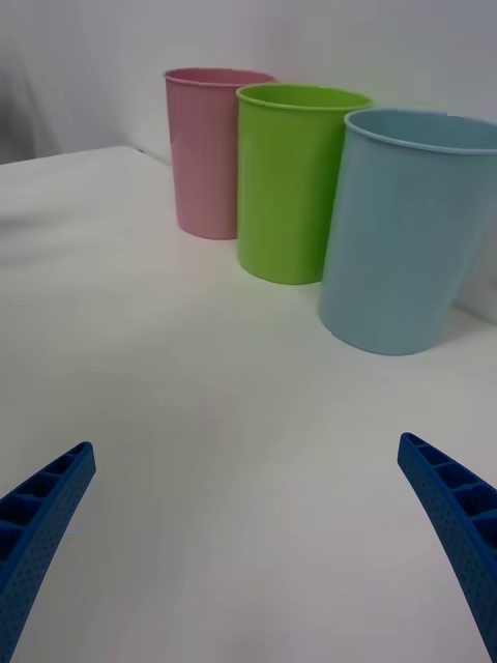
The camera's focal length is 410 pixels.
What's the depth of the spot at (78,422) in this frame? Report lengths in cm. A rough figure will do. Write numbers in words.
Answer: Thirty-seven centimetres
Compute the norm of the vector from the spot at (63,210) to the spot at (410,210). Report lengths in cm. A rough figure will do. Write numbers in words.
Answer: Sixty-two centimetres
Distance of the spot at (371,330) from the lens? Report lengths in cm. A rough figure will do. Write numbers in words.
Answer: Forty-five centimetres
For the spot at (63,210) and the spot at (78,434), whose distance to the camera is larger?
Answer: The spot at (63,210)
